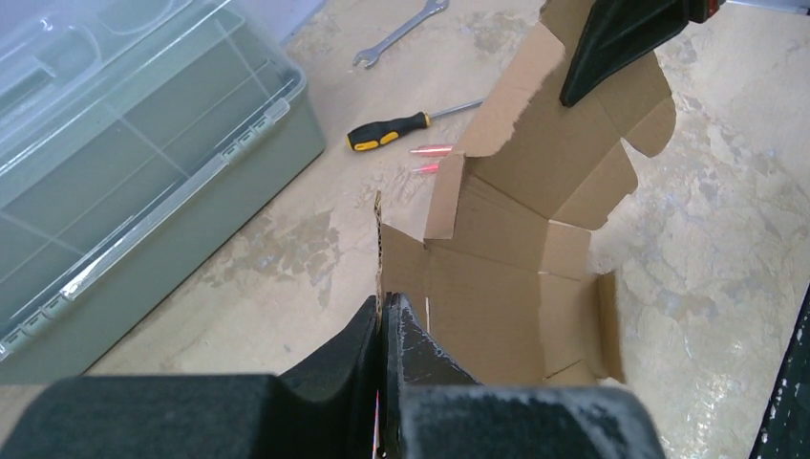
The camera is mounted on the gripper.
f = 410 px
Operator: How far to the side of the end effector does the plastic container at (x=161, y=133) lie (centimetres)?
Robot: left 20.9
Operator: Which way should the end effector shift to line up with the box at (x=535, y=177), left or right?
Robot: right
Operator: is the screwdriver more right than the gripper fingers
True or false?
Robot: false
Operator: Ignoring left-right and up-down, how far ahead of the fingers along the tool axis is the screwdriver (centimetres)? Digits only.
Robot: 33.2
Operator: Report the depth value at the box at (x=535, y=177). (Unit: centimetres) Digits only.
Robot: 27.7
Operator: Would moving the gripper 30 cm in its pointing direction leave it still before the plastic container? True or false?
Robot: false
